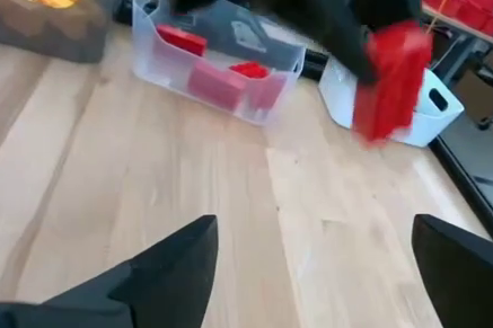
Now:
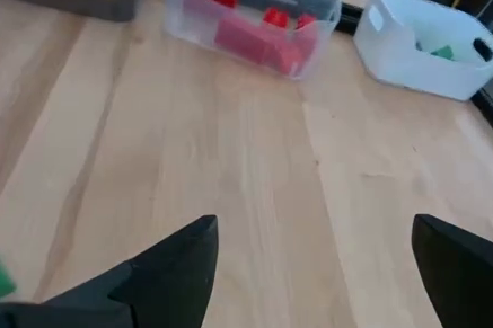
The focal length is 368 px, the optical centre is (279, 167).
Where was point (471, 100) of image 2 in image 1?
[428, 146]
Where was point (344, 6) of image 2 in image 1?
[309, 53]
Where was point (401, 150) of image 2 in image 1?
[360, 195]
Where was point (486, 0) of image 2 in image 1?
[446, 48]
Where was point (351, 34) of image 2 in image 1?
[316, 80]
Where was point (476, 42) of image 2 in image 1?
[432, 92]
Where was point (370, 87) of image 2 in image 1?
[333, 132]
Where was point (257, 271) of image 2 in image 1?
[212, 322]
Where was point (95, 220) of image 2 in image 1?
[44, 269]
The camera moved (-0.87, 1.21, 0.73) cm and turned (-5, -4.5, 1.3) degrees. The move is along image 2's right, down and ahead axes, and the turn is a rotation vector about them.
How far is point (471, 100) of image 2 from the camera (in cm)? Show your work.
Same point in image 1: (428, 146)
Lens distortion: small
With the camera's turn undone = (428, 146) rotated by (5, 4.5, -1.3) degrees = (464, 108)
Disparity in y = 108 − 100 = 8 px, too small to triangulate
Depth by eye ≈ 53.8 cm
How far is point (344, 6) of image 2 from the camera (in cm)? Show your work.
Same point in image 1: (309, 53)
Lens distortion: small
With the camera's turn undone = (309, 53) rotated by (5, 4.5, -1.3) degrees = (337, 14)
Disparity in y = 14 − 6 = 8 px, too small to triangulate
Depth by eye ≈ 58.5 cm
